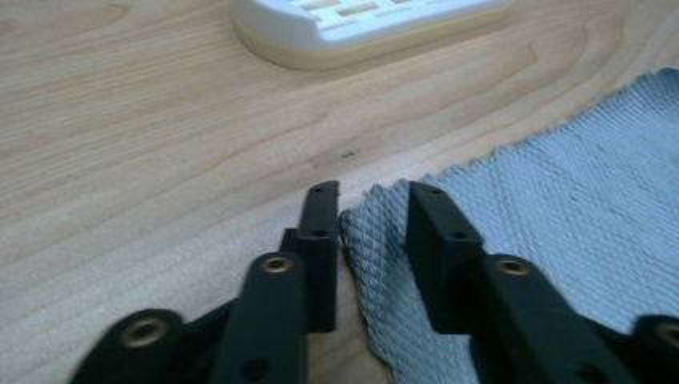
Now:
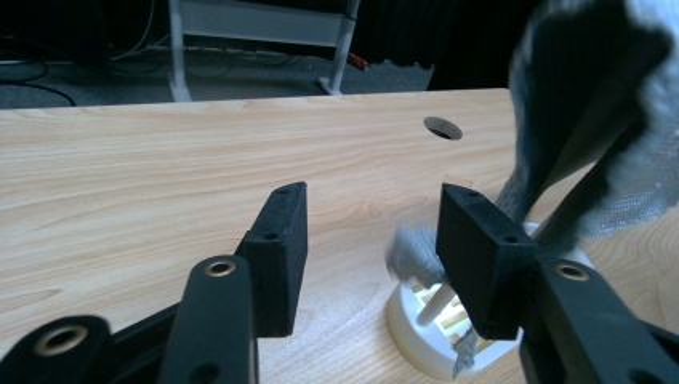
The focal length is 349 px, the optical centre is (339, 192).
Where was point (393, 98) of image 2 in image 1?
out of view
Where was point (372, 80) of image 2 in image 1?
out of view
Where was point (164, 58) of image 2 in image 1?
out of view
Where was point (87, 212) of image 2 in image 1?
out of view
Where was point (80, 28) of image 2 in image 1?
out of view
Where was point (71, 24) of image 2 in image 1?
out of view
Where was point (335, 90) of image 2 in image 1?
out of view
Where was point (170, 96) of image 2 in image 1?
out of view
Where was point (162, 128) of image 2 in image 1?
out of view
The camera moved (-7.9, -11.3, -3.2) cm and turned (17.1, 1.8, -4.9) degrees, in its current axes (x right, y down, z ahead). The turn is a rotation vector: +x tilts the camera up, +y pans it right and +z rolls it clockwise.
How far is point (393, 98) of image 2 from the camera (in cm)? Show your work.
Match in image 1: out of view, so can't triangulate
Depth by eye ≈ 44.9 cm
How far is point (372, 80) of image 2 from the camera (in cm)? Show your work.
Match in image 1: out of view, so can't triangulate
Depth by eye ≈ 209.5 cm
